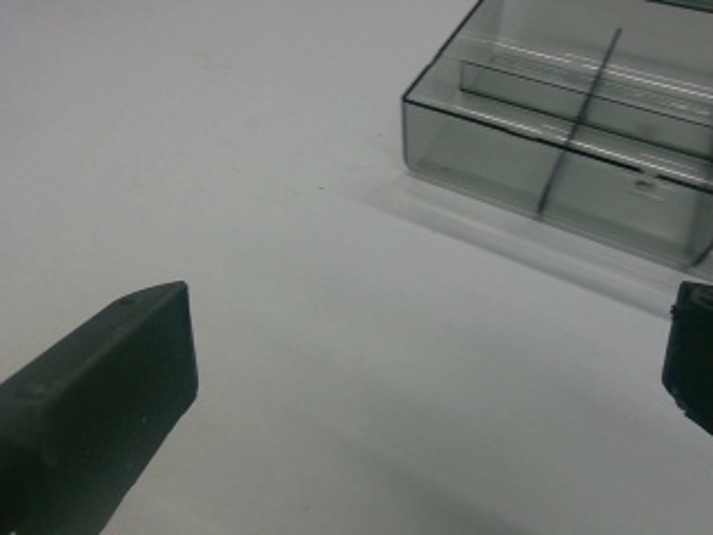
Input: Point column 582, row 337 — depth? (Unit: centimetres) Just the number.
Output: 16.8
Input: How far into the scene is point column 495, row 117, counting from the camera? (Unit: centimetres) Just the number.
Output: 23.3
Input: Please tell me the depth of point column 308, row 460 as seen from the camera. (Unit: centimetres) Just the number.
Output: 15.1
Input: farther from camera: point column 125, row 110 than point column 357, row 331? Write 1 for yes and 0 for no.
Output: 1
